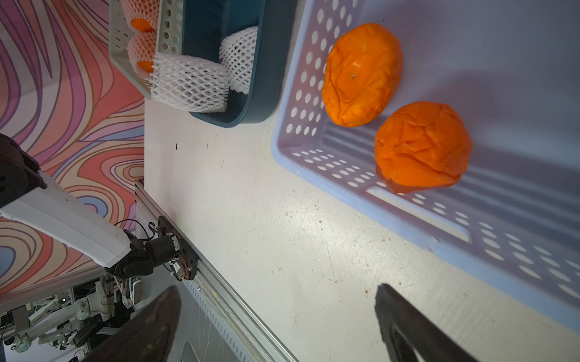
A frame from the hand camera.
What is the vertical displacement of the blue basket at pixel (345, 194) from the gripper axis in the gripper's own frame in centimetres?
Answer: 0.9 cm up
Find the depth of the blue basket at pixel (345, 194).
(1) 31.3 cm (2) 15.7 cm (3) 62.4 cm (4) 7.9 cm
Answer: (2)
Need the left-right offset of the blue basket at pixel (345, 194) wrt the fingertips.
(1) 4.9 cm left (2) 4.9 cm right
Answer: (2)
